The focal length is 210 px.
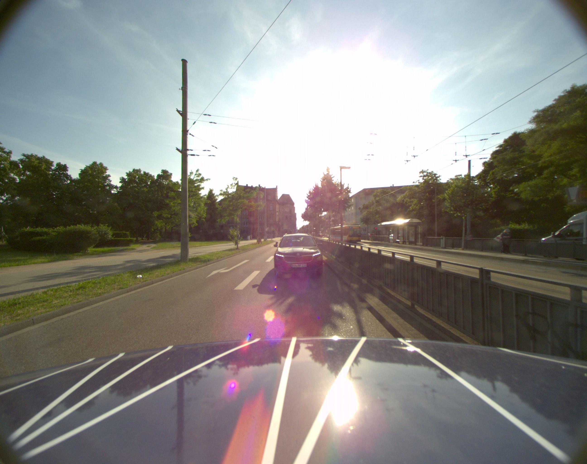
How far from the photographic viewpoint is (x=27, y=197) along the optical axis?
26912mm

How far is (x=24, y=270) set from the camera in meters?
9.26

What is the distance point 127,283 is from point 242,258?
8135 millimetres

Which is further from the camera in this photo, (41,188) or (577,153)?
(41,188)

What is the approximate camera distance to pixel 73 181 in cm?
2738

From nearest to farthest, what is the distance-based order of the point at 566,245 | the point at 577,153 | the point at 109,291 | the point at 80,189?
the point at 109,291, the point at 566,245, the point at 577,153, the point at 80,189

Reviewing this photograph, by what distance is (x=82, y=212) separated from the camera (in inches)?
1086

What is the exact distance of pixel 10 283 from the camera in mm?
6739

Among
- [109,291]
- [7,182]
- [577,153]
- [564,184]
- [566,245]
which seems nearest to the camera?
[109,291]

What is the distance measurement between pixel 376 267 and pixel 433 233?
33800 millimetres

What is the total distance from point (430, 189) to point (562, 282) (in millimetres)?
30050

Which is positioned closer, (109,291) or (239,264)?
(109,291)

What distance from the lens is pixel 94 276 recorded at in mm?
7967

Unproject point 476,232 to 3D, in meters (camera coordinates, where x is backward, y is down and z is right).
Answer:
(-29.00, -0.31, 25.53)

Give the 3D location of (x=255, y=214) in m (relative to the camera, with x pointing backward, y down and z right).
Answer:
(-65.02, -6.26, -12.51)

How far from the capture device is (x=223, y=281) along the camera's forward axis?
7.56 metres

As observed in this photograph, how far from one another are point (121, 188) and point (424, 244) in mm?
46242

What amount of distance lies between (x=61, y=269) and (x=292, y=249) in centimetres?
1079

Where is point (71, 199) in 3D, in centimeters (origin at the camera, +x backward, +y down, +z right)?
(-2652, -447, -2872)

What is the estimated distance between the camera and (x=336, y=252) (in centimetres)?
1052

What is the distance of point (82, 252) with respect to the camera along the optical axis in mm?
16049

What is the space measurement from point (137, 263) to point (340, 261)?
36.4 feet

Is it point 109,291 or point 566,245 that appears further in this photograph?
point 566,245
